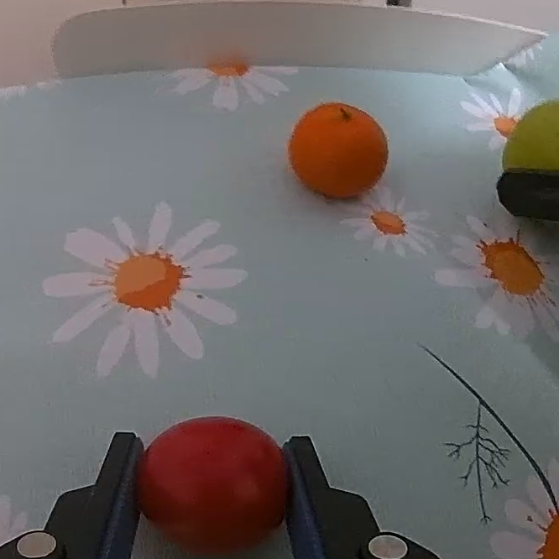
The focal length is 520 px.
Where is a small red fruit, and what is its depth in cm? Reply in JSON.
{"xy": [210, 477], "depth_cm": 9.9}
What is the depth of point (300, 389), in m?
0.141
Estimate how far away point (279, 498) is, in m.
0.102
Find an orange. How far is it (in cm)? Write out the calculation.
Pixel: (336, 151)
Opposite edges: (293, 128), (383, 173)
Size in the image = √((383 - 293)² + (173 - 128)²) = 101 px
Actual size ≈ 3.5 cm
Depth = focal length · actual size / size in the image = 520 · 3.5 / 101 = 18.0 cm
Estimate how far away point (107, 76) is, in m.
0.223
